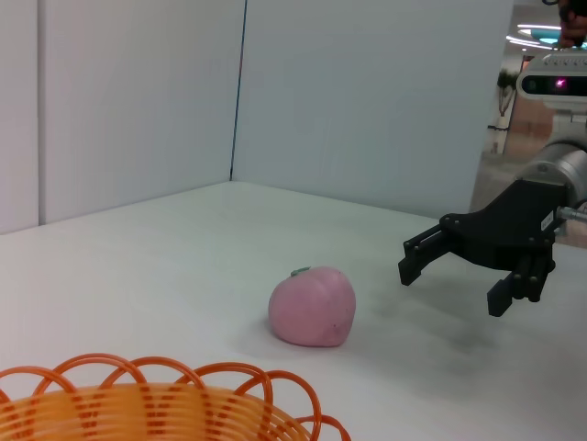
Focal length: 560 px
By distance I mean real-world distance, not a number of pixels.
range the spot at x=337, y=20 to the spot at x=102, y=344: 22.7in.
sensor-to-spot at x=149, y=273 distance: 18.5in.
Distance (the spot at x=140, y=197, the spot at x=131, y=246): 6.4in.
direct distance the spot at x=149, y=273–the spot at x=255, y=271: 3.6in.
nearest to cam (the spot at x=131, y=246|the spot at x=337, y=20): The spot at x=131, y=246.
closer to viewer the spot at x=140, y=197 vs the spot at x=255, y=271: The spot at x=255, y=271.
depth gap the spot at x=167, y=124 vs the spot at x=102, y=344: 13.6in.
